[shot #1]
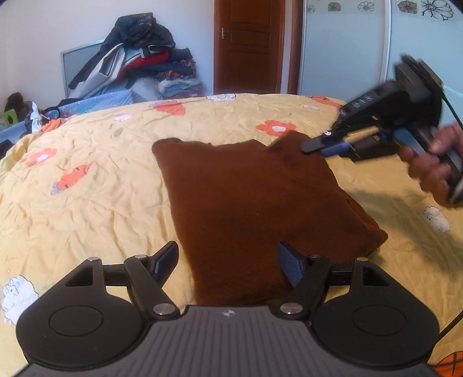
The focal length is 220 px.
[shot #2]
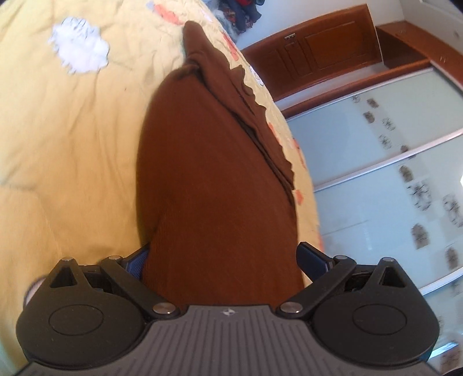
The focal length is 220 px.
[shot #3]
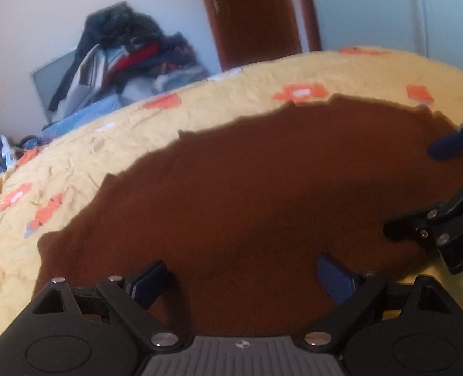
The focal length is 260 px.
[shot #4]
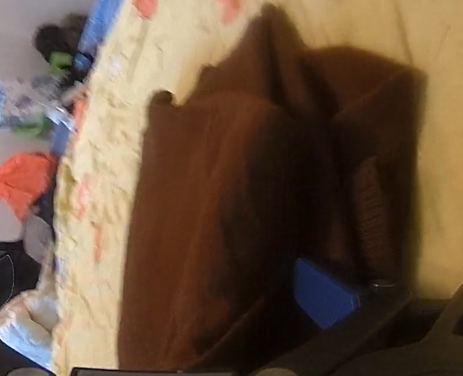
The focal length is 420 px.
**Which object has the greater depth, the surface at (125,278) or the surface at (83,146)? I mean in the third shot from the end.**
the surface at (83,146)

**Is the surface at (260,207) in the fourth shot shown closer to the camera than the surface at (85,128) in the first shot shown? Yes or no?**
yes

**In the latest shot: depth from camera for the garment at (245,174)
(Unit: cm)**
14.2 cm

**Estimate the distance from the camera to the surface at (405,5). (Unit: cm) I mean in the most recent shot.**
14.5 cm

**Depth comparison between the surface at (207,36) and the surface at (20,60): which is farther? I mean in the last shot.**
the surface at (20,60)

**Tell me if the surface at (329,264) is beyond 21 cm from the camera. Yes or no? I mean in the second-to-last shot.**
no

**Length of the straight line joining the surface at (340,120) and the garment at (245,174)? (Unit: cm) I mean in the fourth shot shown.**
4.0 cm

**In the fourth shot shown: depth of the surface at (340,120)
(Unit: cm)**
14.8 cm

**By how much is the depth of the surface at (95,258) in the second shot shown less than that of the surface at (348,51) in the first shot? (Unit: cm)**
74.1 cm

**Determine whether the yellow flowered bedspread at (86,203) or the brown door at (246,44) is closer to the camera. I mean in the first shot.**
the yellow flowered bedspread

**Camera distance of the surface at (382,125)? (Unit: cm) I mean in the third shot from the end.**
113.4 cm

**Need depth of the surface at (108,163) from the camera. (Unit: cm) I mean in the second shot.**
12.8 cm

